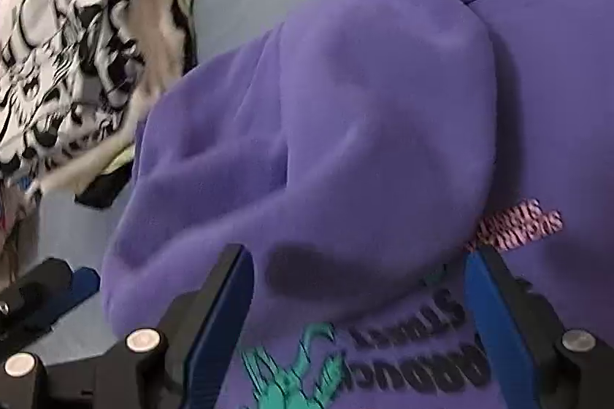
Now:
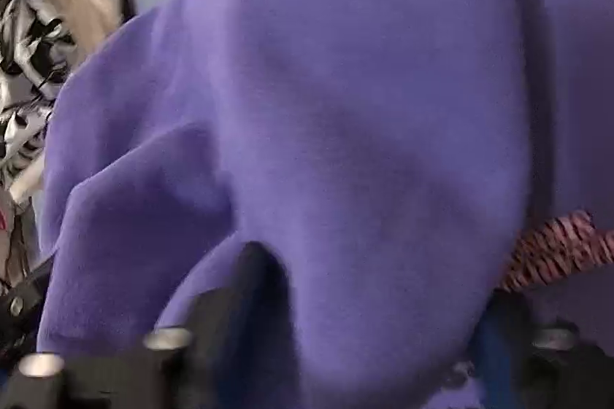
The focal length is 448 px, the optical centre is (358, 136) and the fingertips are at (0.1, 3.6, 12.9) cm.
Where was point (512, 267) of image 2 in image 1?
[486, 236]
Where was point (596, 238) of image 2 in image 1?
[542, 216]
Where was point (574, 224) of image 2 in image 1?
[528, 208]
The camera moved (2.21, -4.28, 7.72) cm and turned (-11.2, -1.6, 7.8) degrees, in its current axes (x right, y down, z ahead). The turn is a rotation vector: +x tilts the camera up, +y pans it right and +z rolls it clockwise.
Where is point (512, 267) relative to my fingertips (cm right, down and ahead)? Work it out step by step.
Match in image 1: (486, 236)
Lens distortion: significant, but it mostly cancels in the depth
With the camera's turn undone = (486, 236) rotated by (11.2, 1.6, -7.8) degrees = (503, 129)
Parallax in y = 129 − 267 = -138 px
Pixels from centre = 129 − 136 = -7 px
Depth = (focal length × move down − pixels from centre × move ahead) ÷ parallax = (448 × (-4.28) − (-7) × 7.72) ÷ (-138) = (-1917.44 − (-54.04)) ÷ (-138) = -1863.4 ÷ (-138) = 13.5 cm
Right of the camera ≈ 5.1 cm
Down from the camera ≈ 4.3 cm
Offset = (right, down, depth) − fingertips = (5.1, 4.3, 13.5) − (0.1, 3.6, 12.9) = (5.0, 0.7, 0.6) cm
Is that point where the fingertips would close? maybe
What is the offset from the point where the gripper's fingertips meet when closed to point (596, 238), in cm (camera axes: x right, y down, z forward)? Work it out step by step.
Match in image 1: (542, 216)
Lens distortion: significant, but it mostly cancels in the depth
With the camera's turn undone = (542, 216) rotated by (11.2, 1.6, -7.8) degrees = (558, 102)
Parallax in y = 102 − 238 = -136 px
Pixels from centre = 102 − 136 = -34 px
Depth = (focal length × move down − pixels from centre × move ahead) ÷ parallax = (448 × (-4.28) − (-34) × 7.72) ÷ (-136) = (-1917.44 − (-262.48)) ÷ (-136) = -1654.96 ÷ (-136) = 12.2 cm
Right of the camera ≈ 7.4 cm
Down from the camera ≈ 3.2 cm
Offset = (right, down, depth) − fingertips = (7.4, 3.2, 12.2) − (0.1, 3.6, 12.9) = (7.3, -0.4, -0.7) cm
Is that point where the fingertips would close? no
